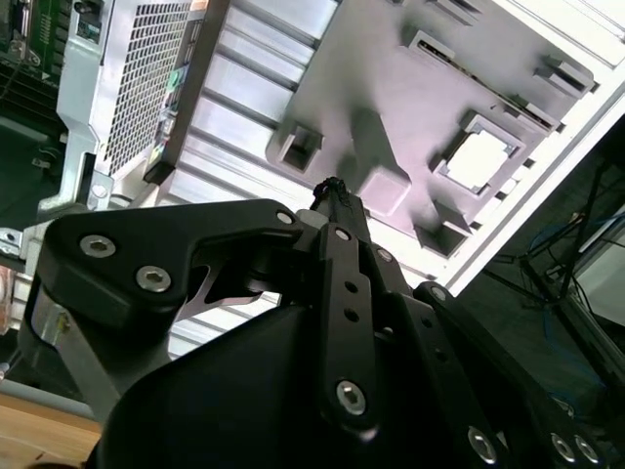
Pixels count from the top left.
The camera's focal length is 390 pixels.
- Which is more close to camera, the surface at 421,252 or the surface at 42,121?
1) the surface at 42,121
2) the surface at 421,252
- 1) the surface at 42,121
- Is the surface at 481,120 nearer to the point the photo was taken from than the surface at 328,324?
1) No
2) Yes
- 1) No
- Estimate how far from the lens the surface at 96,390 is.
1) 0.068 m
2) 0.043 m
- 1) 0.068 m
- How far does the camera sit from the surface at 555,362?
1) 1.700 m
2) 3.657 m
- 1) 1.700 m
